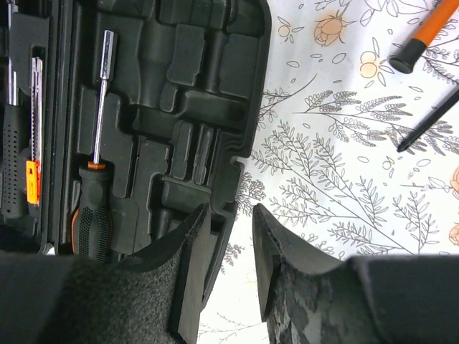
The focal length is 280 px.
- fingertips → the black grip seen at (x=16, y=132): 8 in
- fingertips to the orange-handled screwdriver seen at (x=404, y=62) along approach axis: 3 in
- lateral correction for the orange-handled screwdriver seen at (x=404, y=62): 4 in to the right
